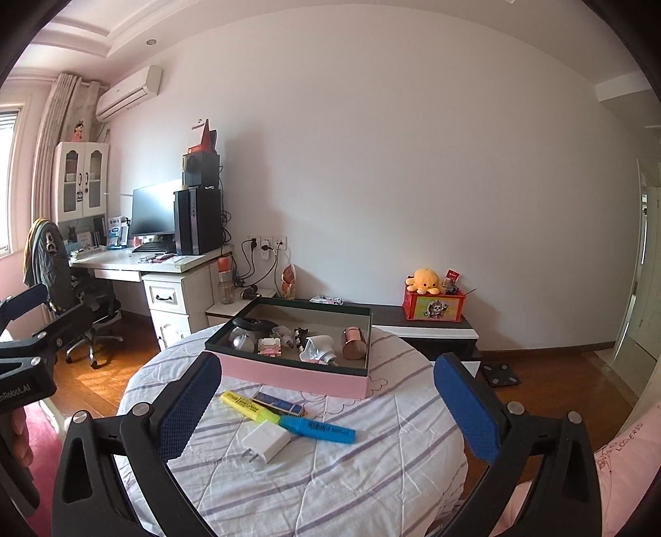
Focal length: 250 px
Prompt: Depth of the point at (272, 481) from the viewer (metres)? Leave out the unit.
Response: 0.22

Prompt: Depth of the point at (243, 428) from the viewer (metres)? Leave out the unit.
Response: 0.30

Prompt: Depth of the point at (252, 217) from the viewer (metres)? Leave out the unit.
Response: 1.51

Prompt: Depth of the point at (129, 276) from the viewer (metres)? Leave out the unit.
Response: 1.12

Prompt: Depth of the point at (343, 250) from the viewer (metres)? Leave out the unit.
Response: 1.50

